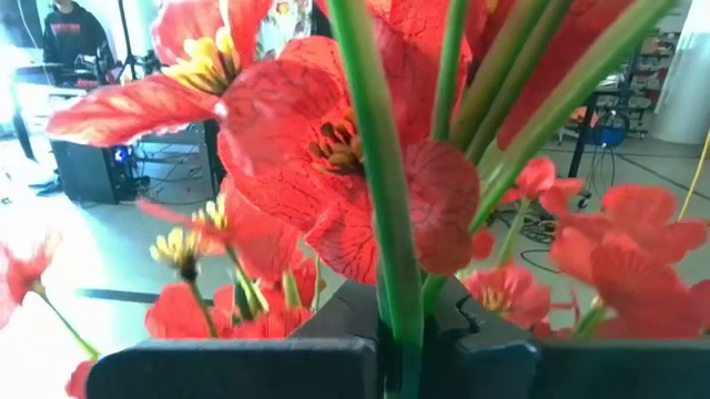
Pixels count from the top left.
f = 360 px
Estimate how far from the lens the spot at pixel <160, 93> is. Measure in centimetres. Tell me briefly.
The camera sees the spot at pixel <160, 93> at a depth of 9.4 cm.

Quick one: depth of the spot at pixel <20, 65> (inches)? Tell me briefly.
The spot at pixel <20, 65> is at a depth of 112.4 in.

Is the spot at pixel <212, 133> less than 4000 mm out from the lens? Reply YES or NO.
YES

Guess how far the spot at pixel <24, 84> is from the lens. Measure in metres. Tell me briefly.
From where the picture was taken, the spot at pixel <24, 84> is about 2.886 m away.

